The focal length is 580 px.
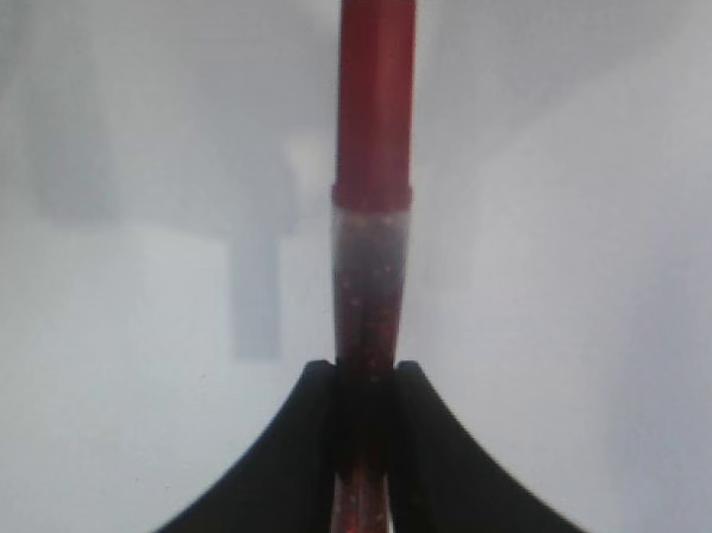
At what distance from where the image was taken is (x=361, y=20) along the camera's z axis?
86 millimetres

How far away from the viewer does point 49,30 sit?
0.15 metres

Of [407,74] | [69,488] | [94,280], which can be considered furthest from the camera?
[69,488]

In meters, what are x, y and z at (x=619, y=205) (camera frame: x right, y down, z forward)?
(0.083, -0.019, 0.186)

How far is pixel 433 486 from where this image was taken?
7.6cm

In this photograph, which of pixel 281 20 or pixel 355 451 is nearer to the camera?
pixel 355 451

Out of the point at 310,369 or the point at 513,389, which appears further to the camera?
the point at 513,389

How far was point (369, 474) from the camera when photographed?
111mm

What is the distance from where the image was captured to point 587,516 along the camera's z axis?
23.9cm

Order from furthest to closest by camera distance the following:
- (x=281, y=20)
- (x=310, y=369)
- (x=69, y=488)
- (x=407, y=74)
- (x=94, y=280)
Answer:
1. (x=69, y=488)
2. (x=94, y=280)
3. (x=281, y=20)
4. (x=310, y=369)
5. (x=407, y=74)

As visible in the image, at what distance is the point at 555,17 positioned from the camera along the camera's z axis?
0.16m

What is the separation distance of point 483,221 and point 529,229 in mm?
15

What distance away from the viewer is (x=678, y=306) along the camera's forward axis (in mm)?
204

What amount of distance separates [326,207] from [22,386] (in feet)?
0.38

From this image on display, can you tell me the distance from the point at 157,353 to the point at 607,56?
16.4 cm

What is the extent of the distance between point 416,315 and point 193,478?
0.326ft

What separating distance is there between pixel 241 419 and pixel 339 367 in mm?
110

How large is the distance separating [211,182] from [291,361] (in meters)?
0.07

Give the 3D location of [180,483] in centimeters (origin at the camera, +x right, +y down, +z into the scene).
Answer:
(-6.3, 7.7, 21.2)

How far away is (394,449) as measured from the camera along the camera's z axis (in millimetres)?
104

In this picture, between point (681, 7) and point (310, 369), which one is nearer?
point (310, 369)

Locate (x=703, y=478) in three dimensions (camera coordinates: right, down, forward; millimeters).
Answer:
(138, 84, 238)

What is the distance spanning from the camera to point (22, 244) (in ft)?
0.57
